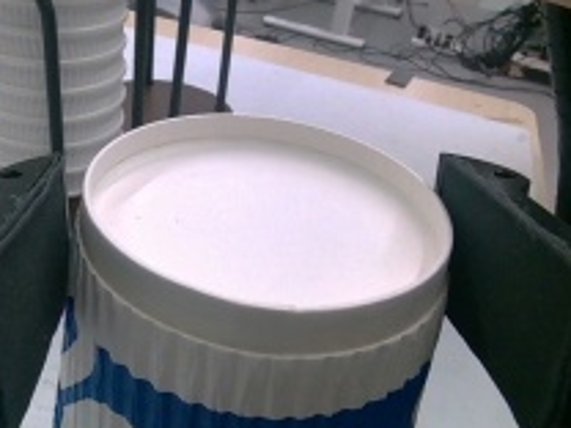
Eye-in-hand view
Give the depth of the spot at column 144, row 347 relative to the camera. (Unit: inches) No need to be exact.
Approximately 3 in.

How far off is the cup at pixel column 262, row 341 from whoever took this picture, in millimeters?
I'd estimate 73 mm.

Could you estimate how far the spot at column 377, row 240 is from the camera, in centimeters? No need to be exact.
It's 9 cm away.

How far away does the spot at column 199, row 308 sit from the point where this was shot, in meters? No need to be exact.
Depth: 0.07 m.

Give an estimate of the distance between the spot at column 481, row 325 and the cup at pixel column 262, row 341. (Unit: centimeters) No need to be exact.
Close to 4 cm.

